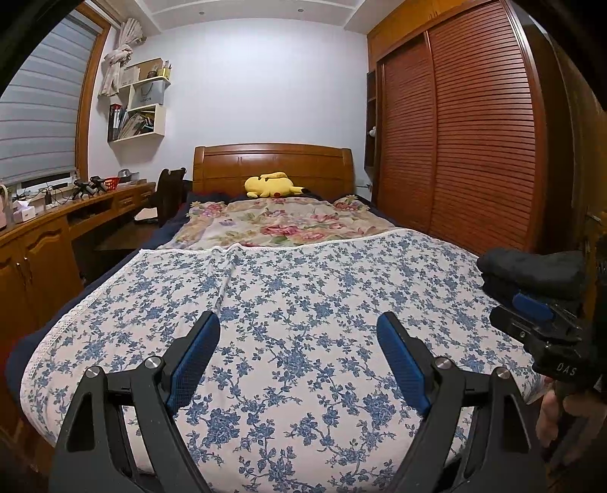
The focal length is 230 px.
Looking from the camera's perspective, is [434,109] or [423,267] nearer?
[423,267]

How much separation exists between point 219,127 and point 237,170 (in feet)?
1.599

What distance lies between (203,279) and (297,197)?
134.4 centimetres

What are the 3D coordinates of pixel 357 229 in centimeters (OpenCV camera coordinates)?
(31.9, -13.7, 121.5)

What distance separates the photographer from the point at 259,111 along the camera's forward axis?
1.877m

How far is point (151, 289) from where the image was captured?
1.946 ft

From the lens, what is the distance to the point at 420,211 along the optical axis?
1.311 m

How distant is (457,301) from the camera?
563mm

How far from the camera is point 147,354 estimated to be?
1.185 ft

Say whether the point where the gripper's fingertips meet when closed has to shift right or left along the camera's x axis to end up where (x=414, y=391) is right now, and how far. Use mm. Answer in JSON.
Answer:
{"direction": "right", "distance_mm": 45}

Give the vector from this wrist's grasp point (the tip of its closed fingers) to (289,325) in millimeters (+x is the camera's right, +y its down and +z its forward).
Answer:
(-17, 116, 356)

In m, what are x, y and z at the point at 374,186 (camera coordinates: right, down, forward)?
(0.654, -0.588, 1.866)

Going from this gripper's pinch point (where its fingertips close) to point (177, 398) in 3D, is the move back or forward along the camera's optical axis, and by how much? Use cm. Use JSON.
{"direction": "back", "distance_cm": 6.6}

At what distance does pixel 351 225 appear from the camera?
1.315 m

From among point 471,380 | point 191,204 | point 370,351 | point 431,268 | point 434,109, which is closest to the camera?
point 471,380

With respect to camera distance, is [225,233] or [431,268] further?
[225,233]

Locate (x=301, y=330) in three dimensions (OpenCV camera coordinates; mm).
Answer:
(8, 156, 472)

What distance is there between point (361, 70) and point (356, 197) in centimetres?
146.9

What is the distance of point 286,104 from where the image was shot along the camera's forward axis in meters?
1.894

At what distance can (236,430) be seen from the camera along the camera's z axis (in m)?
0.235

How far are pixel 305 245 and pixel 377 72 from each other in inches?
70.61

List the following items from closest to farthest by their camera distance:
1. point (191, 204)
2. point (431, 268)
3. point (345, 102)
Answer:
1. point (431, 268)
2. point (191, 204)
3. point (345, 102)

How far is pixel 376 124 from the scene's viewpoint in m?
1.669

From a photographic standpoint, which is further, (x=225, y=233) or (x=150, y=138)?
(x=150, y=138)

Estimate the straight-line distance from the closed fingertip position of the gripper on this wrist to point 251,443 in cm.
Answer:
22.4

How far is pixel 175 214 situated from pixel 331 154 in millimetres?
1492

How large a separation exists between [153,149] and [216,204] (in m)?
1.032
